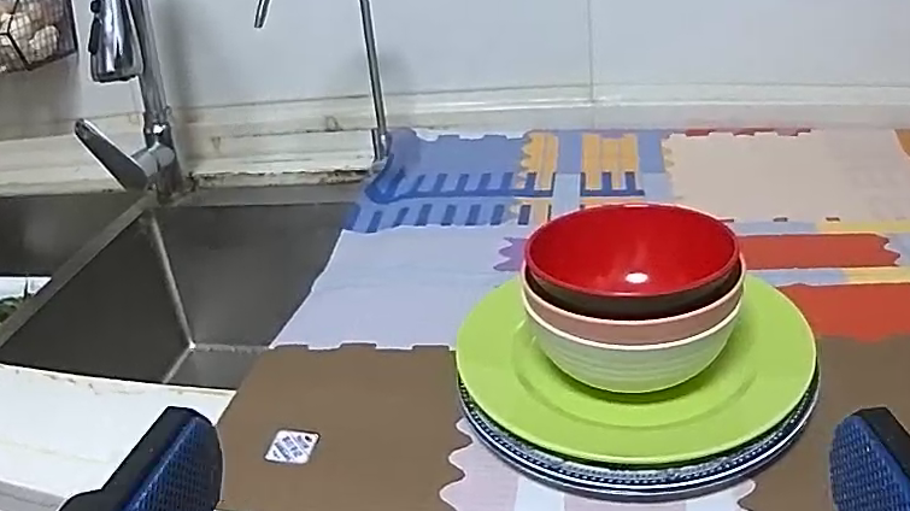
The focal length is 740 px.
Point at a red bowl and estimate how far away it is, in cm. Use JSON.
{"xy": [610, 260], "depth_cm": 44.0}
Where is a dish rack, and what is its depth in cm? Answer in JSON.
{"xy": [7, 22], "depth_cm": 72.4}
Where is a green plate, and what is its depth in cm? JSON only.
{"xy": [751, 386], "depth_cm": 39.9}
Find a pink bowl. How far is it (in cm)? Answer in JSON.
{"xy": [610, 332], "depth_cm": 36.3}
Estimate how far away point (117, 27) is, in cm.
52.7
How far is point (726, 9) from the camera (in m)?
0.762
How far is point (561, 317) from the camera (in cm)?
37.4
